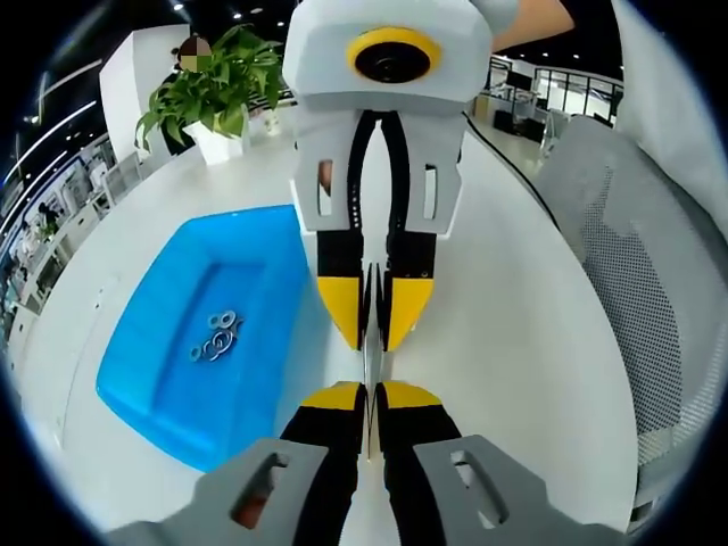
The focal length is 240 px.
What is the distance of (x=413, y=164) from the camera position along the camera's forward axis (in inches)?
3.97

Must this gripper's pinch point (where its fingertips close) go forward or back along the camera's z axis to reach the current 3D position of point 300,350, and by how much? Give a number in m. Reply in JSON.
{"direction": "forward", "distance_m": 0.024}

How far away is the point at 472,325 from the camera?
14.6 centimetres

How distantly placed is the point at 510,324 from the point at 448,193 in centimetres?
10.2

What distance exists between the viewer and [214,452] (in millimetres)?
86

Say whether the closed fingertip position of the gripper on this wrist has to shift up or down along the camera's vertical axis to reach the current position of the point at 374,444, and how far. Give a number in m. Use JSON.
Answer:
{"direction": "down", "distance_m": 0.029}

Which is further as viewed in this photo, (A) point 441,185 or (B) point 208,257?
(B) point 208,257

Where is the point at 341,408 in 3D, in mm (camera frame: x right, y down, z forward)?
(-10, 50, 79)

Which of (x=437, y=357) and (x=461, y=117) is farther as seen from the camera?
(x=437, y=357)

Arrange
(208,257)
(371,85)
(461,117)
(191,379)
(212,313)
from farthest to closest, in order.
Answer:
(208,257), (212,313), (191,379), (461,117), (371,85)

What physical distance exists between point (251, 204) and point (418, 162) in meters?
0.253

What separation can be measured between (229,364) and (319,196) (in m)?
0.119

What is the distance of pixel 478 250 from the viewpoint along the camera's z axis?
0.642 feet

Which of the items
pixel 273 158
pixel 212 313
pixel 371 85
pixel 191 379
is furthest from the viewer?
pixel 273 158

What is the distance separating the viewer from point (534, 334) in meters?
0.135

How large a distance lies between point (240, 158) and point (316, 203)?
1.635 feet

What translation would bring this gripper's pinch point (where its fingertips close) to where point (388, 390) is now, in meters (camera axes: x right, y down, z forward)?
(0.005, -0.008, -0.020)

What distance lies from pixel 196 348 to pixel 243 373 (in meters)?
0.088

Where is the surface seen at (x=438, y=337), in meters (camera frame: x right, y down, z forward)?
(0.044, 0.040, 0.142)

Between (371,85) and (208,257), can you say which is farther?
(208,257)

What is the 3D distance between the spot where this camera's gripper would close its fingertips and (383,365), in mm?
18

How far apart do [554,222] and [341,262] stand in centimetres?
28.3

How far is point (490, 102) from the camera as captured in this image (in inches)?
142.40

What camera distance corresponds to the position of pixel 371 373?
0.129 metres

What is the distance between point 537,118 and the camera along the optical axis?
349.1 cm

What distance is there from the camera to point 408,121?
0.303 ft

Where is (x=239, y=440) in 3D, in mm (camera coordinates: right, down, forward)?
(-51, 66, 68)
